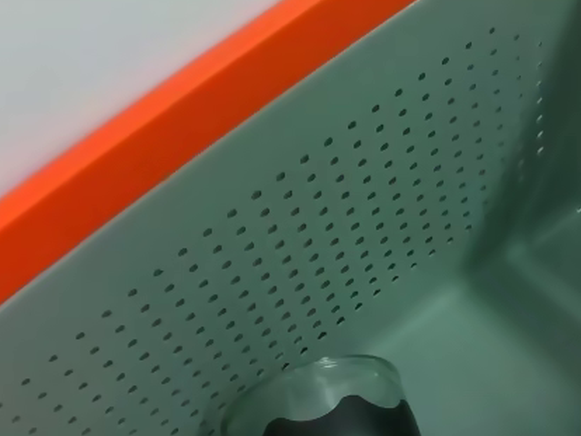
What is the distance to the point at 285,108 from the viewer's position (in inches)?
10.30

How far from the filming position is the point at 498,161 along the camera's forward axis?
1.155 feet

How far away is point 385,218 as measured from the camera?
332 mm

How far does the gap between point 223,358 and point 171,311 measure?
0.044 meters

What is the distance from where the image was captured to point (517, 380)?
363 mm

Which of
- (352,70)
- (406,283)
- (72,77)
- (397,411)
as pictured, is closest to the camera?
(72,77)

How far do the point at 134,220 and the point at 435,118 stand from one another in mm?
120

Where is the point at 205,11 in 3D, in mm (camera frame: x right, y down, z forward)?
(-23, -56, 238)

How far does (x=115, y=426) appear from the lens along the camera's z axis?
0.997 ft

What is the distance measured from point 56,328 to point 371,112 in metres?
0.121

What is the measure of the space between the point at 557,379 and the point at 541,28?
0.148 meters

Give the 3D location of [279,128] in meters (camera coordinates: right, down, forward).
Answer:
(-0.003, -0.028, 0.265)

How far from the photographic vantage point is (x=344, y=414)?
0.991 ft

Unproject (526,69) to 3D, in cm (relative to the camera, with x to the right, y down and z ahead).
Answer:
(8.9, -5.6, 32.1)

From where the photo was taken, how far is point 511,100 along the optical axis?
0.328m

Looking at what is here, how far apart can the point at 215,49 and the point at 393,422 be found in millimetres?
148

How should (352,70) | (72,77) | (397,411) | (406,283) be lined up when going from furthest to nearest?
(406,283)
(397,411)
(352,70)
(72,77)

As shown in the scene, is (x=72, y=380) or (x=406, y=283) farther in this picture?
(x=406, y=283)

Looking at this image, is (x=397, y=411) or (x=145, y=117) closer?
(x=145, y=117)

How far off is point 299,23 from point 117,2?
0.052 meters

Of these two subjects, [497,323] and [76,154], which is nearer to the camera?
[76,154]

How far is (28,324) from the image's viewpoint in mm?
249

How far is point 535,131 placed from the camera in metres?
0.351
